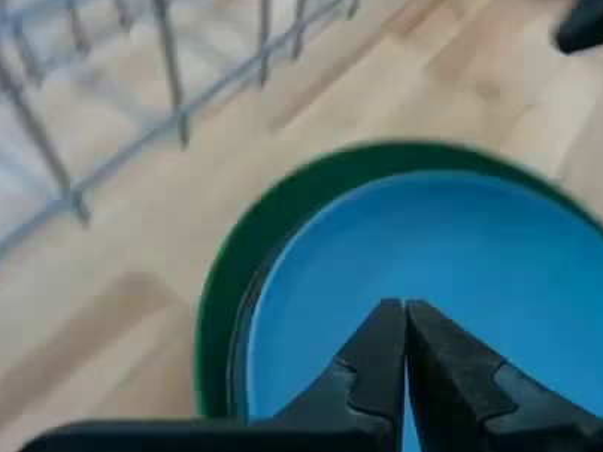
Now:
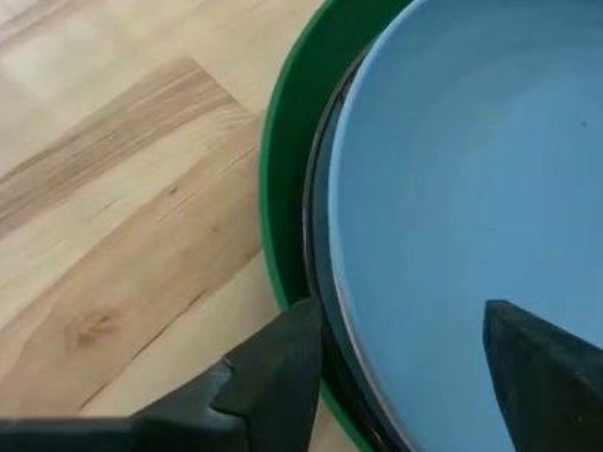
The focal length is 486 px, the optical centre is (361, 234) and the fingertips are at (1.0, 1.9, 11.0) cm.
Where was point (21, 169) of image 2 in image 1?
[7, 377]
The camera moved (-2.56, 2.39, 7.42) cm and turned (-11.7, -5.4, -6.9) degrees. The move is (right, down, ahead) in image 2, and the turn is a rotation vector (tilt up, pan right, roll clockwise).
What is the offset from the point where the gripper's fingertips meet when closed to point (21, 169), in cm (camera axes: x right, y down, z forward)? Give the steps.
Match in image 1: (7, 377)
Lens distortion: small
With the camera's turn undone = (7, 377) rotated by (11.7, 5.4, 6.9) degrees = (74, 232)
Parallax in y = 232 − 169 = 63 px
Pixels from centre = 232 − 234 = -2 px
Depth = (focal length × move down − pixels from centre × move ahead) ÷ parallax = (486 × 2.39 − (-2) × 7.42) ÷ 63 = (1161.54 − (-14.84)) ÷ 63 = 1176.38 ÷ 63 = 18.7 cm
Right of the camera ≈ -13.3 cm
Down from the camera ≈ -2.5 cm
From the fingertips = (right, down, depth) − fingertips = (-13.3, -2.5, 18.7) − (1.0, 1.9, 11.0) = (-14.3, -4.4, 7.7) cm
Between the fingers? no
